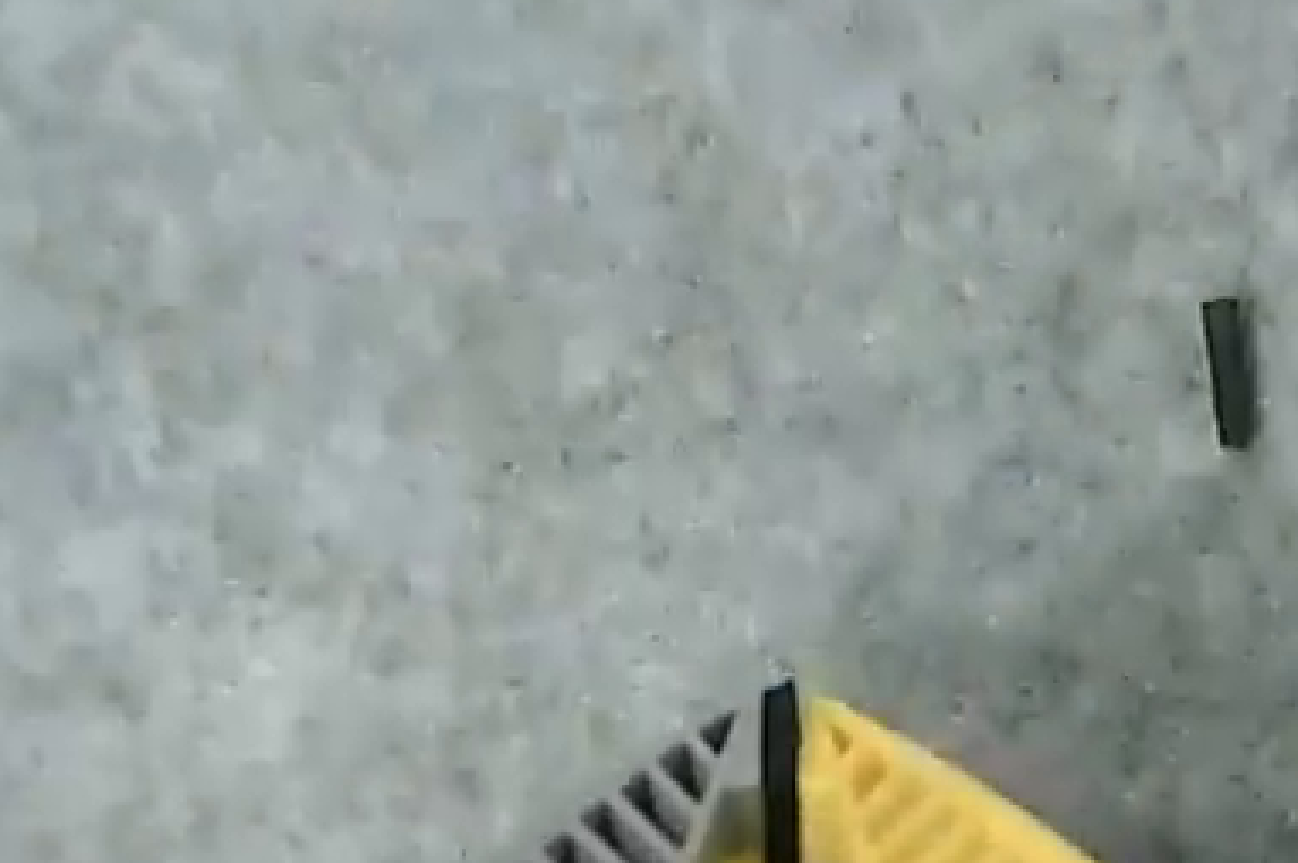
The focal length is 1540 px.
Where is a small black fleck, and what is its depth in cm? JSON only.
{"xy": [1231, 372], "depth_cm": 13.0}
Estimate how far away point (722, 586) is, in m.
0.14
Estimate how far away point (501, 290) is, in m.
0.14
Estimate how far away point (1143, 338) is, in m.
0.13
